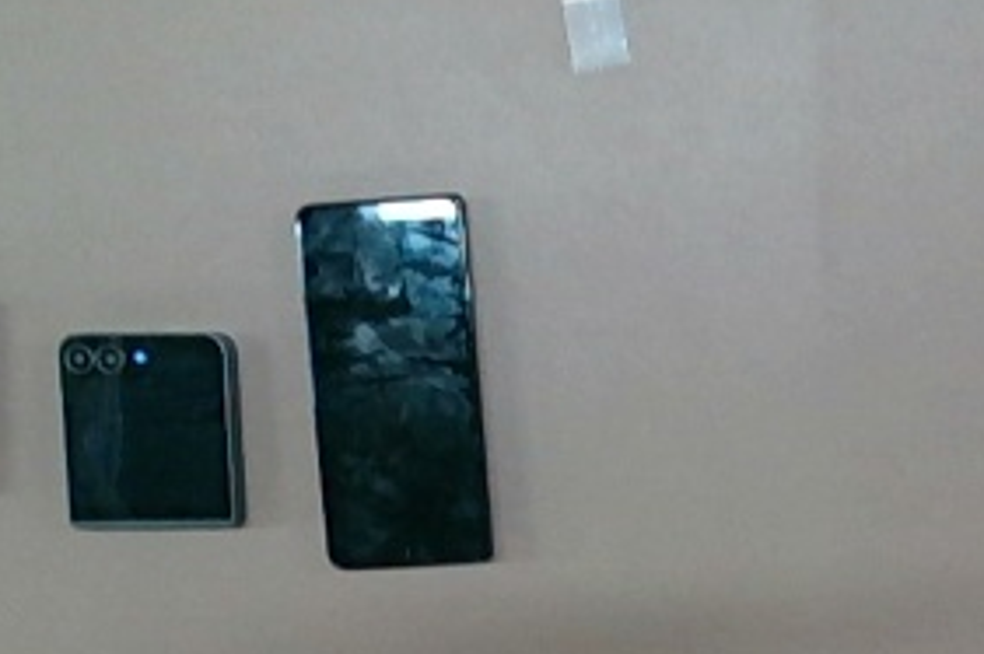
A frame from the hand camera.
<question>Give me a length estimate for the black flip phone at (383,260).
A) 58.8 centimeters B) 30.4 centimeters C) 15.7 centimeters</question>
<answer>C</answer>
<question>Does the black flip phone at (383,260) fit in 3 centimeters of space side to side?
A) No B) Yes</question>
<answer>A</answer>
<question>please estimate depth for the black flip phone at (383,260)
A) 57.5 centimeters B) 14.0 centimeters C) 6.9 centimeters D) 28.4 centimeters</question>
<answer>A</answer>
